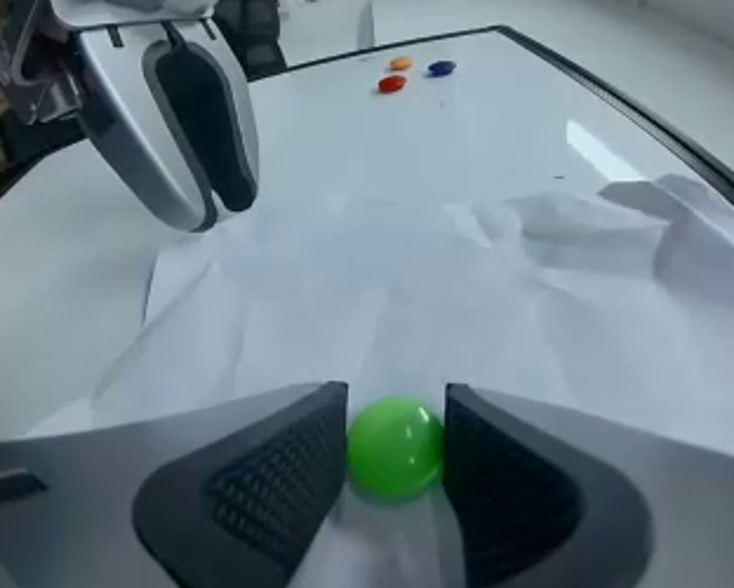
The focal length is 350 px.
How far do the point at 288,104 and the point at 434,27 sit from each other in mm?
1783

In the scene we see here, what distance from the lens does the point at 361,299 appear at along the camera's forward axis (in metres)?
0.156

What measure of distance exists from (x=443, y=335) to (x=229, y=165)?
143mm

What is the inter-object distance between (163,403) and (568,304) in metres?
0.166

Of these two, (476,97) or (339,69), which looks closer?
(476,97)

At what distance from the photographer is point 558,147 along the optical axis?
0.191 metres

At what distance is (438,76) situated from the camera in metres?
0.313

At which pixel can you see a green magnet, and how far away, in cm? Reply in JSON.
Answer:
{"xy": [396, 450], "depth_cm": 11.2}

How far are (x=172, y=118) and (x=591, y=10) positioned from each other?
2331 mm

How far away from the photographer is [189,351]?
0.156 meters

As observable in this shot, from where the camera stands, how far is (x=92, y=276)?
23.0 cm

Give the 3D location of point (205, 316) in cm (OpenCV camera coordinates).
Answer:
(-7.7, 1.2, 16.8)

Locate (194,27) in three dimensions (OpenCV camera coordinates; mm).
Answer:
(-100, -140, 152)

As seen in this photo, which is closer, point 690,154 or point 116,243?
point 690,154

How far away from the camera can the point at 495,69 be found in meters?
0.295

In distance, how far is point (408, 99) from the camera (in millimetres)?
287

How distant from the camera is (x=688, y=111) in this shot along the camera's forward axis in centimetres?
72.2

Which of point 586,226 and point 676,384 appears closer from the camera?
point 676,384
